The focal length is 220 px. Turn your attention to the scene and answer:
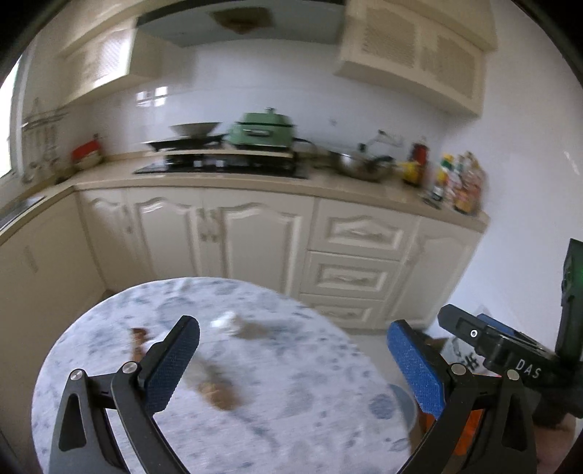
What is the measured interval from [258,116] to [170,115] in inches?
29.04

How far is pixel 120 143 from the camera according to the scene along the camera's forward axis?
1.110 metres

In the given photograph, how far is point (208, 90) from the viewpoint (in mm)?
1006

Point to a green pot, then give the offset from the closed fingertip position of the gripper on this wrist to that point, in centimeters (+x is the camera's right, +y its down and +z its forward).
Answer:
(264, 129), offset (-11.4, -54.0, 66.2)

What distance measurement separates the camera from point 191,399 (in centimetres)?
24.0

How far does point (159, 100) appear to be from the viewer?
1000 millimetres

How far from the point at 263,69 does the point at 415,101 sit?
35.49 inches

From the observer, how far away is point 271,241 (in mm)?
973

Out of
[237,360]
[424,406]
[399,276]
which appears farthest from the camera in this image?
[399,276]

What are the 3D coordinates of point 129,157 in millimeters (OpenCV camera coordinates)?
(-1065, -674, 1122)

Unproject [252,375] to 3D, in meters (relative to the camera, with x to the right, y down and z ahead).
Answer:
(-0.056, 0.154, 0.287)

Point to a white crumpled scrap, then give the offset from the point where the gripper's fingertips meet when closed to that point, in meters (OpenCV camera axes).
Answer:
(223,321), offset (-0.112, 0.060, 0.222)

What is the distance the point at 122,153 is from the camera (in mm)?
1111

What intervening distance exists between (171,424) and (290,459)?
0.486 ft

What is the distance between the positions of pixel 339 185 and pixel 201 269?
0.731 m

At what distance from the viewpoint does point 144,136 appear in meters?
1.114

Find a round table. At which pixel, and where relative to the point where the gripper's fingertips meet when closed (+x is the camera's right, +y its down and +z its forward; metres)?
(109, 365), offset (-0.273, 0.118, 0.109)

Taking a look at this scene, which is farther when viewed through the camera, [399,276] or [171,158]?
[399,276]

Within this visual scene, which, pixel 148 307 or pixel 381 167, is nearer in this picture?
pixel 148 307

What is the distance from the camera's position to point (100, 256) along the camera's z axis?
101.1 cm
